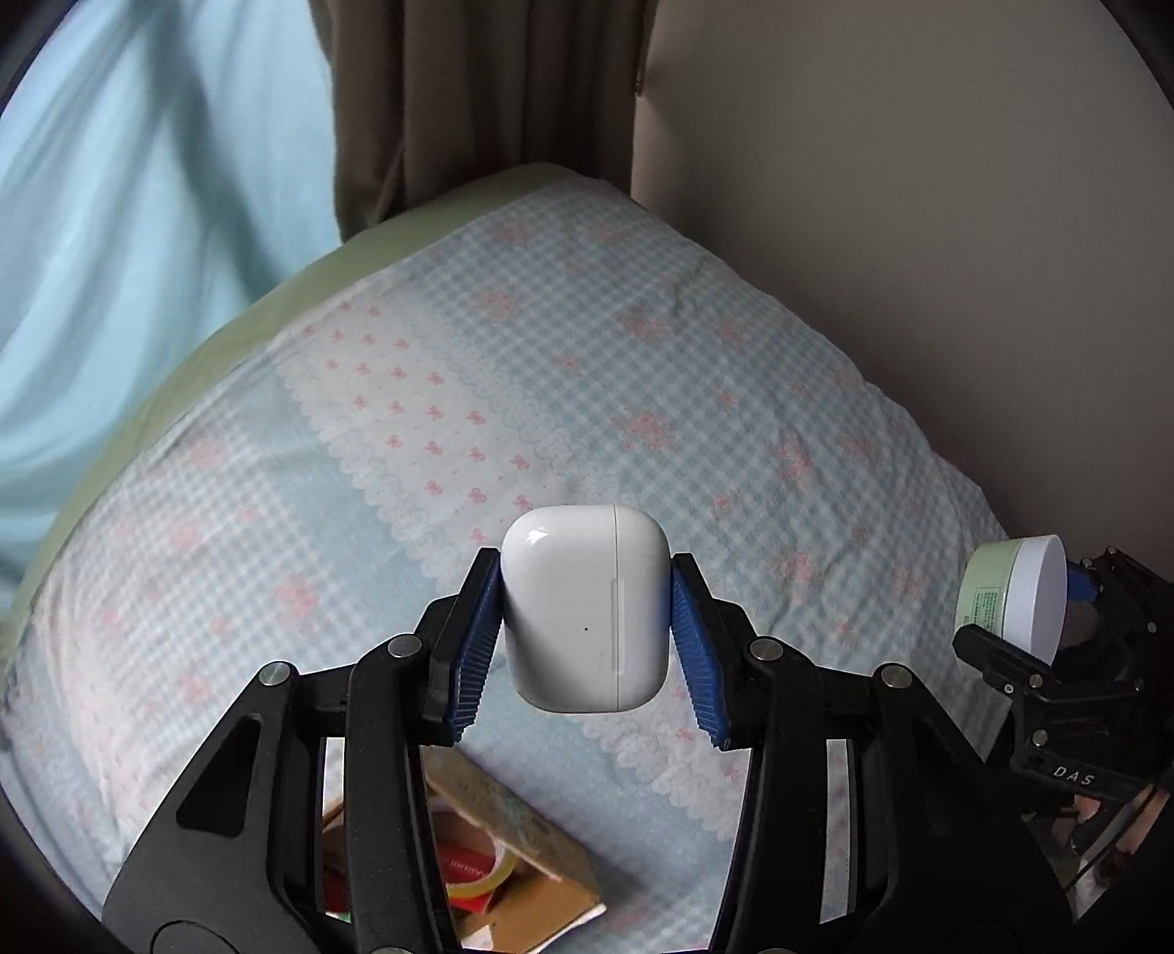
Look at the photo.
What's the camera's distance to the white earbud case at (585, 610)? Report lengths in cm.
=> It's 9.9 centimeters away.
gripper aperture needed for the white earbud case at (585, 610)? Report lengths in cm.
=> Probably around 3.9 centimeters.
